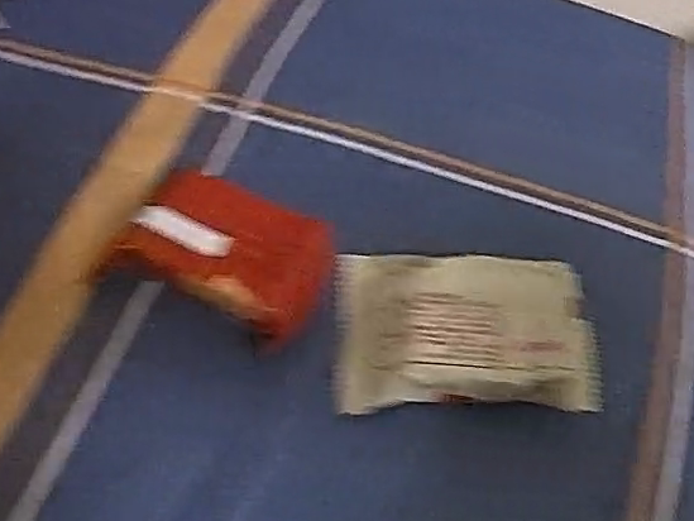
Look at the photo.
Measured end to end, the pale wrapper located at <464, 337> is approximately 9.2 centimetres.
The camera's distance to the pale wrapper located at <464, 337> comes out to 25.7 centimetres.
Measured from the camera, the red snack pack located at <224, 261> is 26.1 centimetres away.
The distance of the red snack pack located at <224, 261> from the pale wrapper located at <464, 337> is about 8.5 centimetres.
